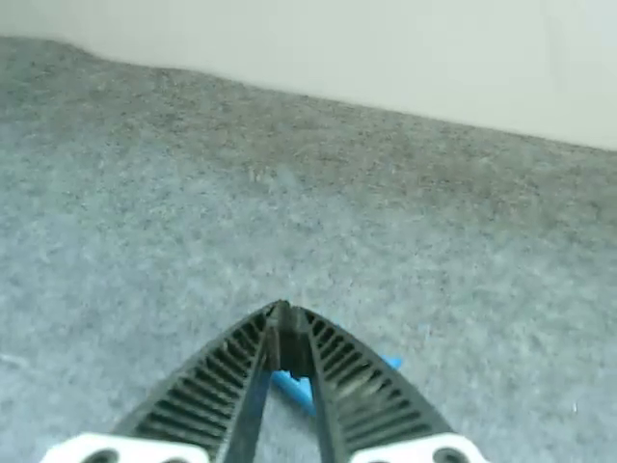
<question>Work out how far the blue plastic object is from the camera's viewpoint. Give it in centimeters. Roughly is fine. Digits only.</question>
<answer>15</answer>
